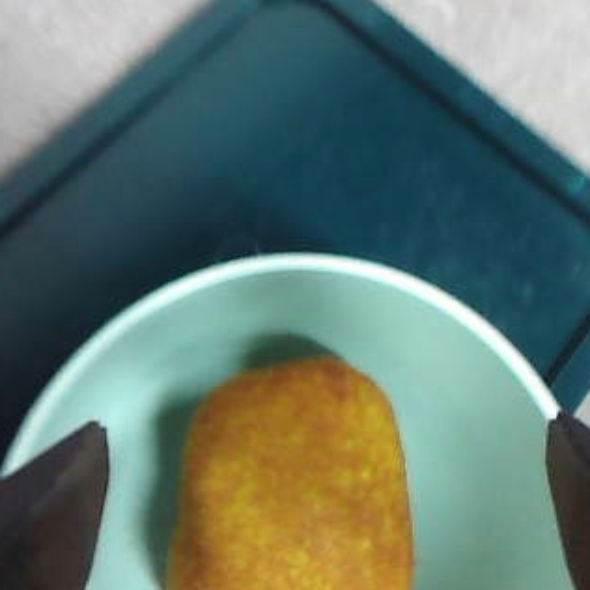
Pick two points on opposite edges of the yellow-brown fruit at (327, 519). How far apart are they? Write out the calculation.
Actual span ≈ 5.4 cm
Edges: (176, 519), (411, 519)
Apparent span = 411 - 176 = 235 px
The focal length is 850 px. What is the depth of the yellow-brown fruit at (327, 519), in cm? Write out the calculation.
Depth = focal length · actual span / apparent span = 850 · 5.4 / 235 = 19.5 cm
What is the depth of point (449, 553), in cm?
21.1
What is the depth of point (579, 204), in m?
0.267
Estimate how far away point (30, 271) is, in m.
0.231
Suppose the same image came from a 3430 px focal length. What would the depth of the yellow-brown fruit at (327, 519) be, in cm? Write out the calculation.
Depth = focal length · actual span / apparent span = 3430 · 5.4 / 235 = 78.8 cm
